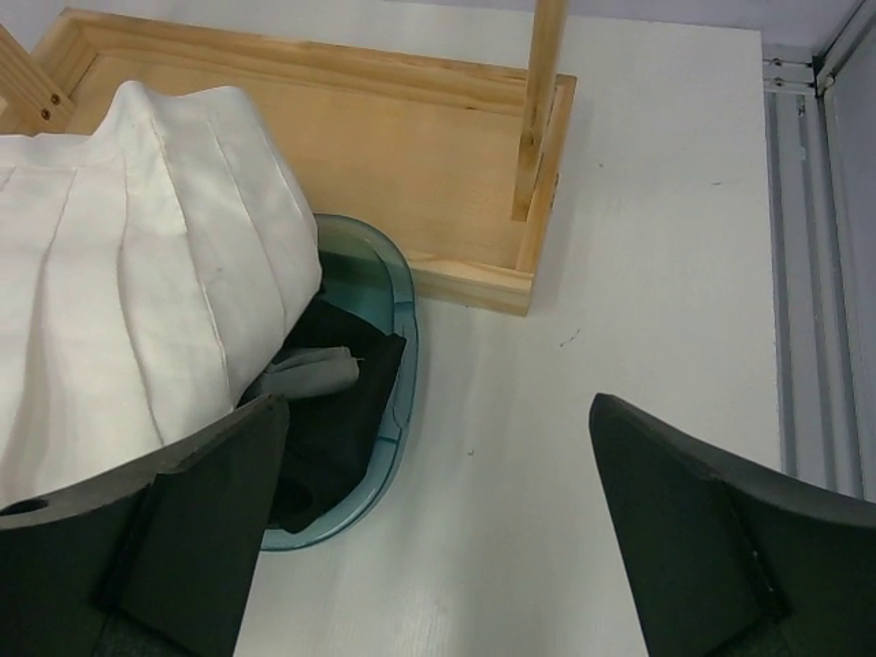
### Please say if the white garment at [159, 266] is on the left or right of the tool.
Left for the white garment at [159, 266].

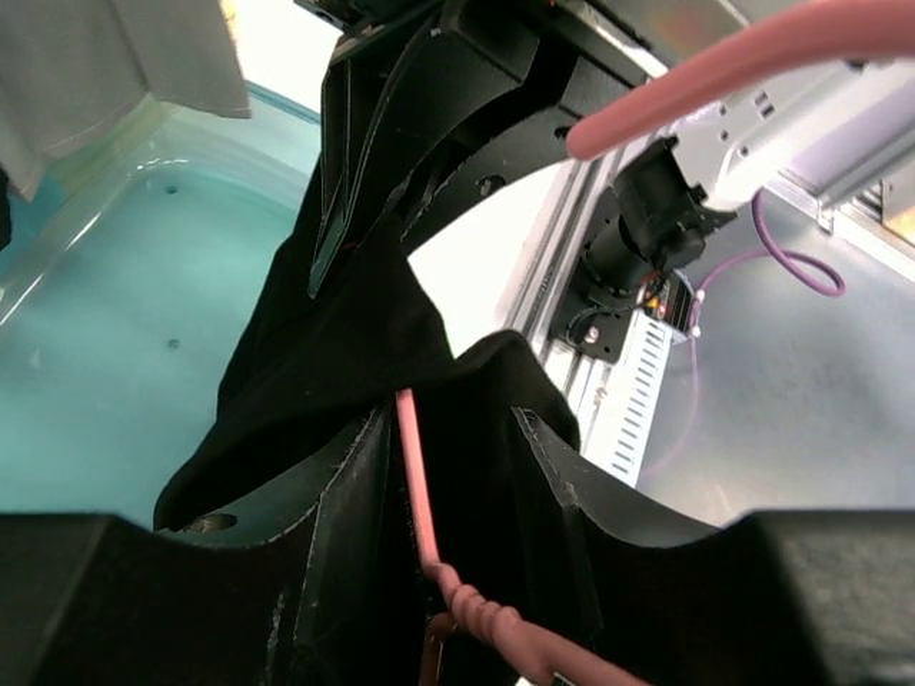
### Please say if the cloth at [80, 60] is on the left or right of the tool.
Left for the cloth at [80, 60].

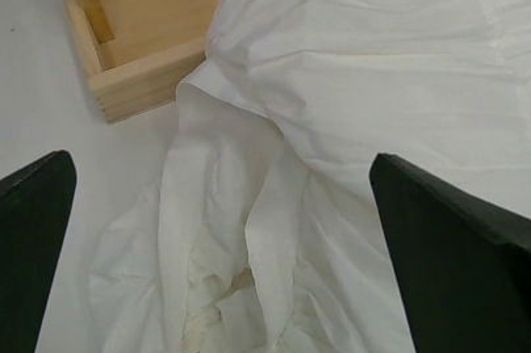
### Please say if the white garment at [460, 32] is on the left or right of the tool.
Right for the white garment at [460, 32].

